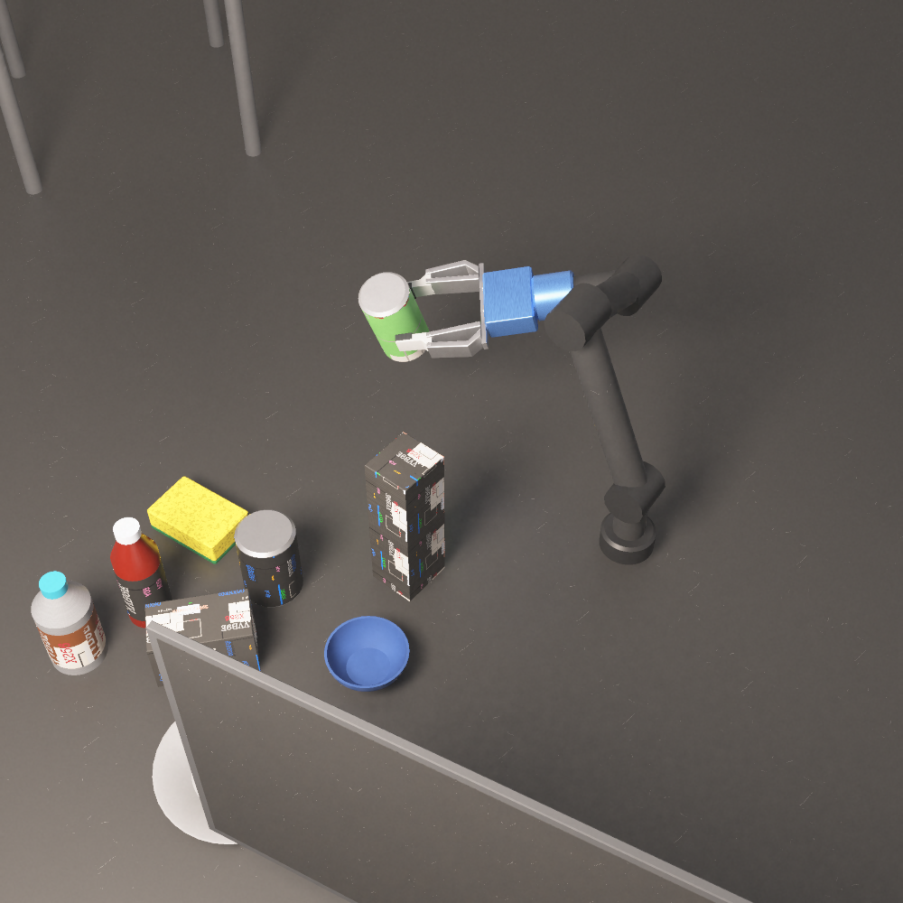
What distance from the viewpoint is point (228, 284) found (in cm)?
200.1

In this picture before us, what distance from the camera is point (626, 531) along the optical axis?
1.601 metres

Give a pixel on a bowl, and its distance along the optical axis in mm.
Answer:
[367, 653], 1537 mm

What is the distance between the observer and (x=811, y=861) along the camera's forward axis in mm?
1364

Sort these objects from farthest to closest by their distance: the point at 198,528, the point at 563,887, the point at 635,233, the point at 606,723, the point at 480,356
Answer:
the point at 635,233
the point at 480,356
the point at 198,528
the point at 606,723
the point at 563,887

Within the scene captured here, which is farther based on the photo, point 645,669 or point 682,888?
point 645,669

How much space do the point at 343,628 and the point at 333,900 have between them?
12.73 inches

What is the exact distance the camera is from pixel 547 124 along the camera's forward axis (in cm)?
229.9

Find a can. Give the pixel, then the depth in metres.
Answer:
(392, 312), 1.569 metres

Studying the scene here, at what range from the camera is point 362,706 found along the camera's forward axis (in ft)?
4.896

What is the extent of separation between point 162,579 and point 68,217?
0.854 m

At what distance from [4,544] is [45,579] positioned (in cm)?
24.7

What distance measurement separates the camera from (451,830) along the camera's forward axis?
977 millimetres

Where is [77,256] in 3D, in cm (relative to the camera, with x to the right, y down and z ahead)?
(-60.5, -31.4, 204.8)

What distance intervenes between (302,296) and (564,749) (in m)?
0.867

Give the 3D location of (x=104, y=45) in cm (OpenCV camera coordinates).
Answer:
(-68.0, -79.5, 248.1)

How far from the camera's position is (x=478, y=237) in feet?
6.823

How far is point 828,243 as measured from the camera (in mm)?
2070

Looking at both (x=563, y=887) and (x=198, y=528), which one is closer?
(x=563, y=887)
